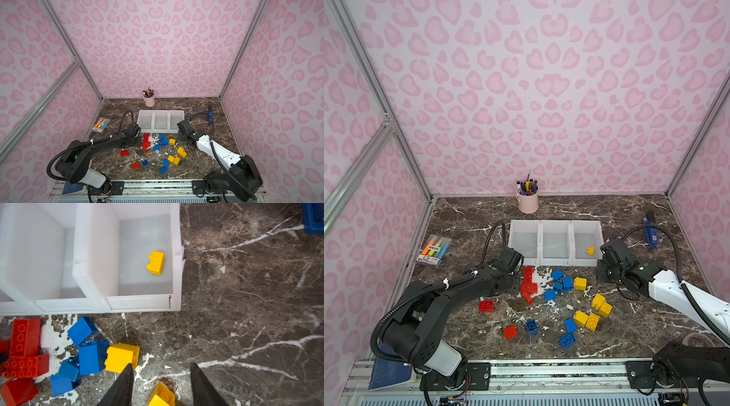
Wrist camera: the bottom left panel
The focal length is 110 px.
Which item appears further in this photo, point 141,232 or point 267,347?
point 141,232

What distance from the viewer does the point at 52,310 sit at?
0.620ft

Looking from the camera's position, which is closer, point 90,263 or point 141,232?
point 90,263

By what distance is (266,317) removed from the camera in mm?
176

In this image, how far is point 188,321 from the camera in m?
0.19

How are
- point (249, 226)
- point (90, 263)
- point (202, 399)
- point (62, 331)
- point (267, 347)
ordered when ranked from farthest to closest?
1. point (62, 331)
2. point (249, 226)
3. point (267, 347)
4. point (90, 263)
5. point (202, 399)

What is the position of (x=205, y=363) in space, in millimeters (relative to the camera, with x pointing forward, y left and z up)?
(181, -70, -88)

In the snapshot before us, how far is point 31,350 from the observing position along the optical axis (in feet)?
0.68

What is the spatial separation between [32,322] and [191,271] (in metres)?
0.30

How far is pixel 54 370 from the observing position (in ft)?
0.70

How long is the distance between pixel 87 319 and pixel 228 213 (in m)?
0.31

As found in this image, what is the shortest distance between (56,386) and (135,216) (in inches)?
12.39

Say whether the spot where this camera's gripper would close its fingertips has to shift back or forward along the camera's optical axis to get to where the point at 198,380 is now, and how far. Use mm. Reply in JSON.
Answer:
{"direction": "back", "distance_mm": 21}

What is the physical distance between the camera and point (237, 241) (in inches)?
7.65

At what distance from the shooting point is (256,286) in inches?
7.21

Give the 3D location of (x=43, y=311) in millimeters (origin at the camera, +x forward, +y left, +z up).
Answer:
(190, 197, -11)

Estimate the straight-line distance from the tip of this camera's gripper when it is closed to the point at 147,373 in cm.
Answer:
11.4

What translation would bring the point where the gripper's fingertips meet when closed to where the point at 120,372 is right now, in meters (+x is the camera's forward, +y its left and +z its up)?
(0.071, 0.058, -0.041)

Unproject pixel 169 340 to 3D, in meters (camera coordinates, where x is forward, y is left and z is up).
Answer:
(0.192, -0.015, -0.057)

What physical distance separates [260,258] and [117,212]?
0.839ft

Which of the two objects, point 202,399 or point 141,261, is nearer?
point 202,399

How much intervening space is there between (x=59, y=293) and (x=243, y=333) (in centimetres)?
33.6

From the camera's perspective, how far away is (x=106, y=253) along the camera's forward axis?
173 mm

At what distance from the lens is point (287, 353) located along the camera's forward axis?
16.8cm

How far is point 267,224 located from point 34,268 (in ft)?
1.27

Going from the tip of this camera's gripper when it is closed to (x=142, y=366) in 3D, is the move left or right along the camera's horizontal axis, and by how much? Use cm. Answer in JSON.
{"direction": "left", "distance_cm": 3.1}

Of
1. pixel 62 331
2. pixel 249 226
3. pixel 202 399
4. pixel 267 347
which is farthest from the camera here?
pixel 62 331
